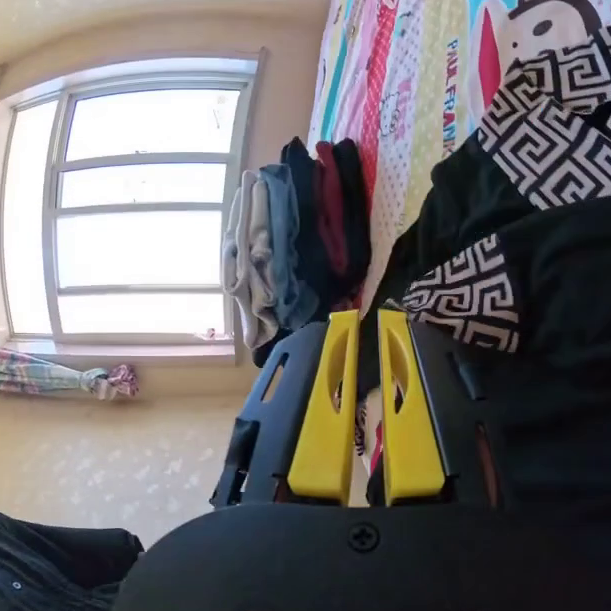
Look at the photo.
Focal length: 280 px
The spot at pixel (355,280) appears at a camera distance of 44.4 centimeters.
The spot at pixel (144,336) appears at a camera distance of 151.1 centimeters.
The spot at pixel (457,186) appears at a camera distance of 21.1 centimeters.
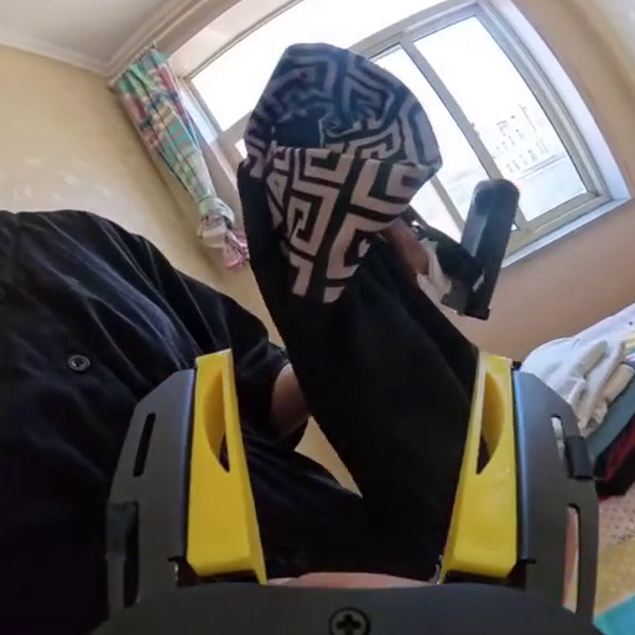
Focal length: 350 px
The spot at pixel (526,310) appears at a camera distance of 125.2 centimeters.
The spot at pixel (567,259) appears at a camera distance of 116.9 centimeters.
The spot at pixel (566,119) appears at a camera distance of 120.1 centimeters.
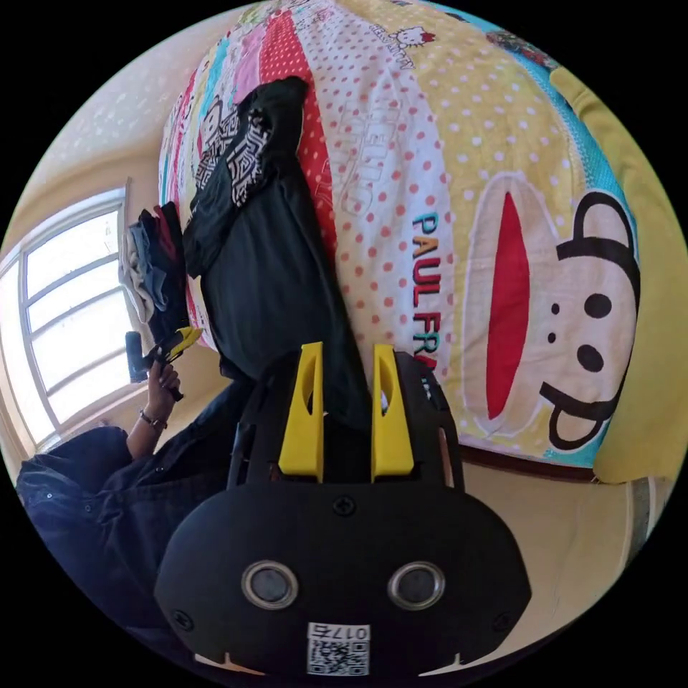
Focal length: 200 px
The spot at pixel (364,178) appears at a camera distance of 12.1 centimeters.
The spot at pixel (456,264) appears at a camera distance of 10.7 centimeters.
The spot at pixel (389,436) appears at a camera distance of 6.8 centimeters.
